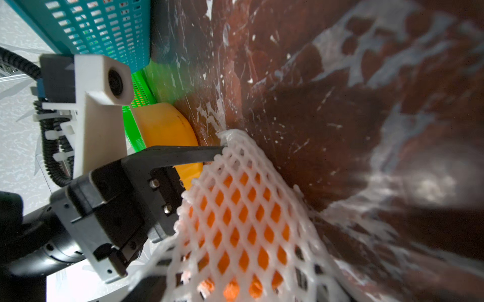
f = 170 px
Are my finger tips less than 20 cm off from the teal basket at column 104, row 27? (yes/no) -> no
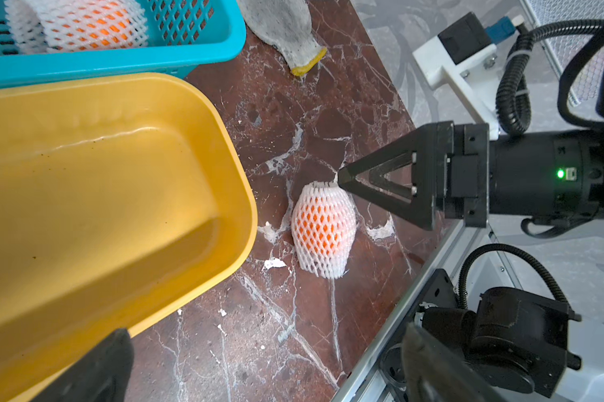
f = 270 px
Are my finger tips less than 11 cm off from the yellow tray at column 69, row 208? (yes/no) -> no
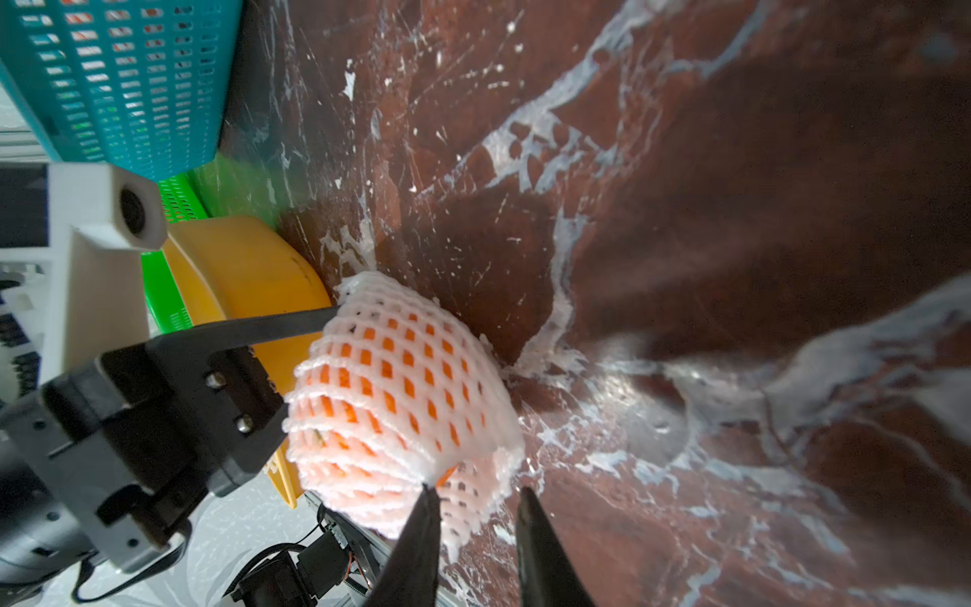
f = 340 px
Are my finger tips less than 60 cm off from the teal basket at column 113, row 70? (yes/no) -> yes
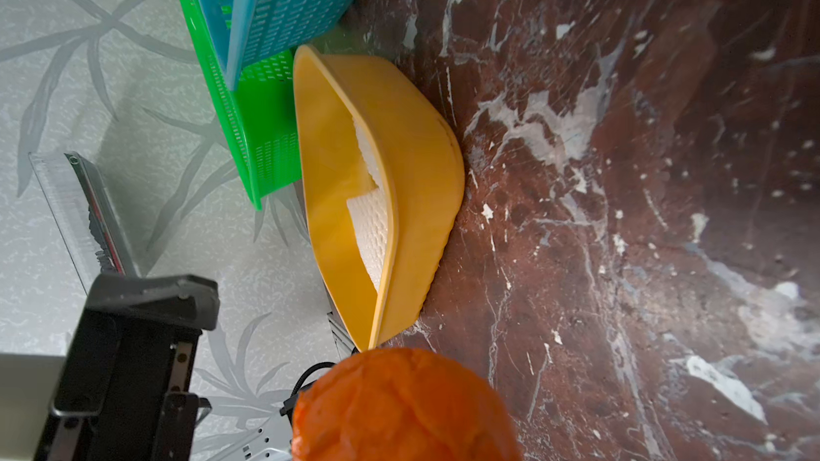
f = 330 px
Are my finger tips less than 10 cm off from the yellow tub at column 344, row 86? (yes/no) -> no
